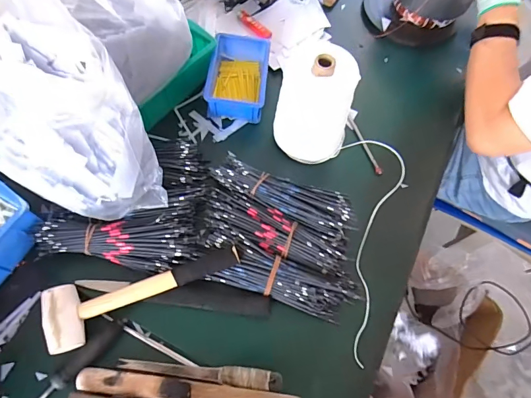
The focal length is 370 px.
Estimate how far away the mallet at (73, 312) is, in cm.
50.3
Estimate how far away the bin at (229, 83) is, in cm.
64.5
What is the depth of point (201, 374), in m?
0.469
